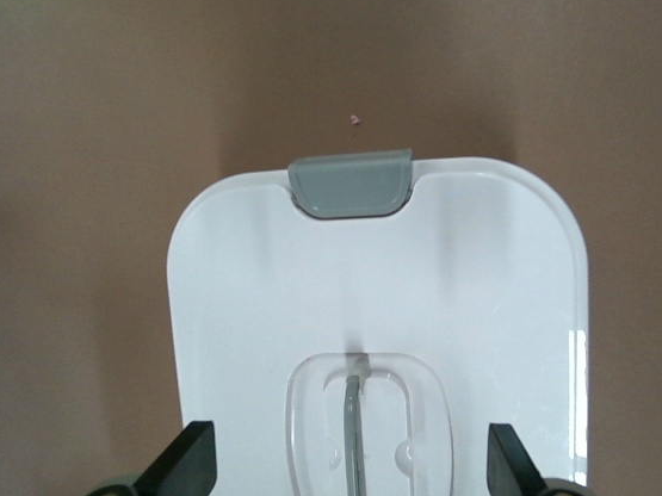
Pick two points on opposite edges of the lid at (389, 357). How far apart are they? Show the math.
Actual size ≈ 23.4 cm
Edge pixels: (176, 363), (588, 353)
Size in pixels = √((588 − 176)² + (363 − 353)²) = 412 px
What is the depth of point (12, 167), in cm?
45.3
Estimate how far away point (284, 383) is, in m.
0.268
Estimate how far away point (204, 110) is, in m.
0.410
